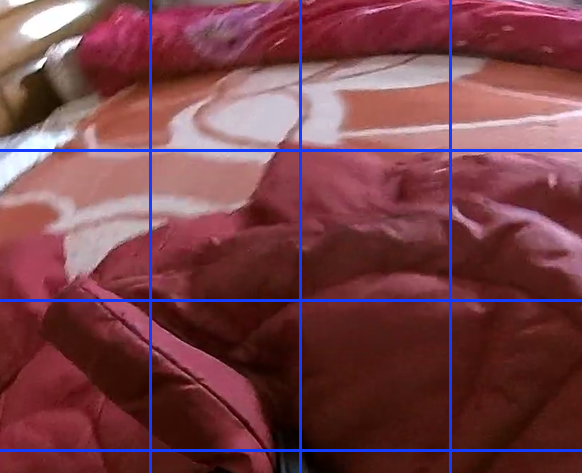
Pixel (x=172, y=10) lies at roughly 1066 millimetres from the camera.
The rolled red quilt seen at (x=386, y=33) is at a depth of 777 millimetres.
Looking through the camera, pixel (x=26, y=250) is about 297 millimetres away.
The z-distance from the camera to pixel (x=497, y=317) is 116 millimetres.
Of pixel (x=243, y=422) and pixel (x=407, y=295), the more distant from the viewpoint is pixel (x=407, y=295).
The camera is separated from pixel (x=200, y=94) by 799 millimetres.
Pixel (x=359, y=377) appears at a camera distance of 113 millimetres.
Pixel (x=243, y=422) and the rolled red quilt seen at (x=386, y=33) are 848 millimetres apart.
